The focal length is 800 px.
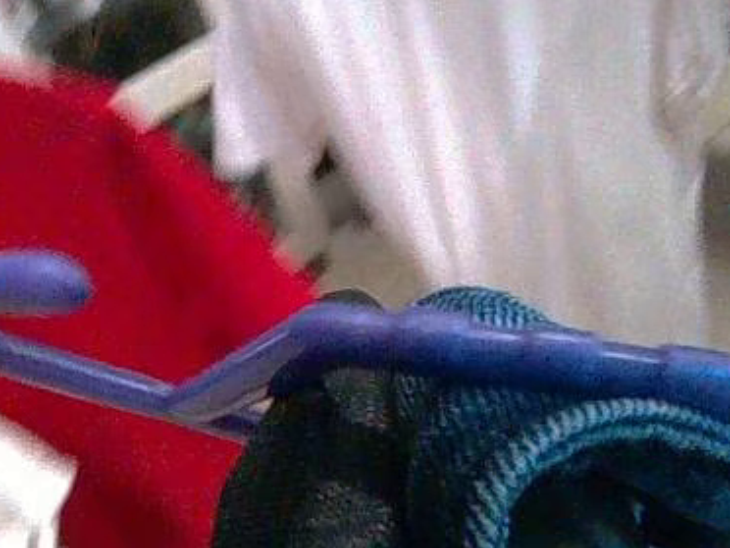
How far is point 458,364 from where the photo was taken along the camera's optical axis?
0.069 meters

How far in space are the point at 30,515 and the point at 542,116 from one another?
0.492m

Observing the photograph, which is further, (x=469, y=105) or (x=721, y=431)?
(x=469, y=105)

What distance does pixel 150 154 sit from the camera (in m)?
0.348

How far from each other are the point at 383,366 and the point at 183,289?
33.5cm

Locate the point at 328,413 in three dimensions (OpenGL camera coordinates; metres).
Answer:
(-0.003, -0.012, -0.071)

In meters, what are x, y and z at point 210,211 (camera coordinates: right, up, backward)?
(-0.071, 0.029, -0.364)

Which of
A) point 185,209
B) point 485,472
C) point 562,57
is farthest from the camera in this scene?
point 562,57

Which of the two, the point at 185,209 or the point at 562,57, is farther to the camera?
the point at 562,57

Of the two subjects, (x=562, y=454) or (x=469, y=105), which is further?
(x=469, y=105)

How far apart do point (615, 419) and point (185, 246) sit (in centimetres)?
33.0

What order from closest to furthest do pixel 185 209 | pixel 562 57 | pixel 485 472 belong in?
pixel 485 472 → pixel 185 209 → pixel 562 57

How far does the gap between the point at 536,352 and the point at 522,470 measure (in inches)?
0.46

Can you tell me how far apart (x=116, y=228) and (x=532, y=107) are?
410 millimetres

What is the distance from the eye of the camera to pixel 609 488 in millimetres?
66

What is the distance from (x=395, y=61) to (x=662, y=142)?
0.236m

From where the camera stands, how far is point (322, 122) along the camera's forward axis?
704 millimetres

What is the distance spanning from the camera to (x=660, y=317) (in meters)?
0.824

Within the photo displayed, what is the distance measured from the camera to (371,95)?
2.200 ft

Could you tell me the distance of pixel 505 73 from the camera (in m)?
0.652

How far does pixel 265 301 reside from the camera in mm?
390

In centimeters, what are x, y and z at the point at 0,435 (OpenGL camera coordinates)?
(-18.2, -8.0, -39.2)

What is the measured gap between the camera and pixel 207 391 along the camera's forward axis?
92mm
